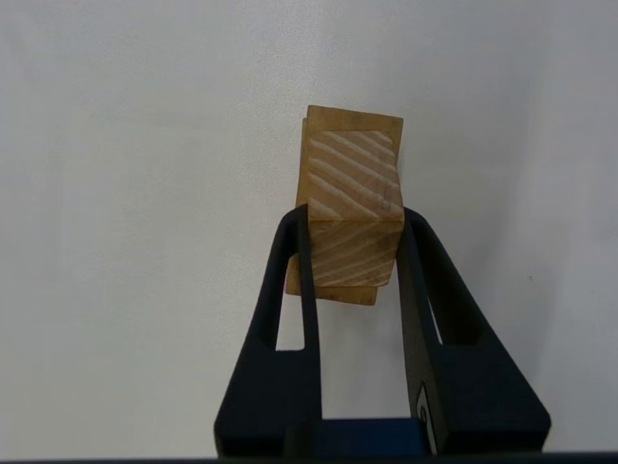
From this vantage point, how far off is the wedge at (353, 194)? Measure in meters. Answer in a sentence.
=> Looking through the camera, the wedge at (353, 194) is about 0.12 m away.
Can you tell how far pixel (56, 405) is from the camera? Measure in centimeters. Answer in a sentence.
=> The distance between the lens and pixel (56, 405) is 19 cm.
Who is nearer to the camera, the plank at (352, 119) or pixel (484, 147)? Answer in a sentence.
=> Comparing the plank at (352, 119) with pixel (484, 147), the nearer to the camera is the plank at (352, 119).
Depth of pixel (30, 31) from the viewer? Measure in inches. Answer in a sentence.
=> Seen from the camera, pixel (30, 31) lies at a depth of 7 in.
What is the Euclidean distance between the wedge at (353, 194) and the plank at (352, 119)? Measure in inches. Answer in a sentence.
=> The wedge at (353, 194) and the plank at (352, 119) sit about 1 in from each other.
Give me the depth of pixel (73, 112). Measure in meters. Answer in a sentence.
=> The camera is separated from pixel (73, 112) by 0.17 m.
